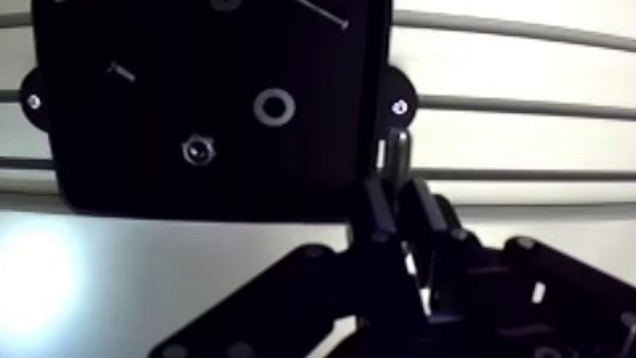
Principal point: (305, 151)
Using a camera-centered coordinate system with x forward, y left, z up, where is the washer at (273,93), in cm? Answer: (29.0, 1.8, 3.3)
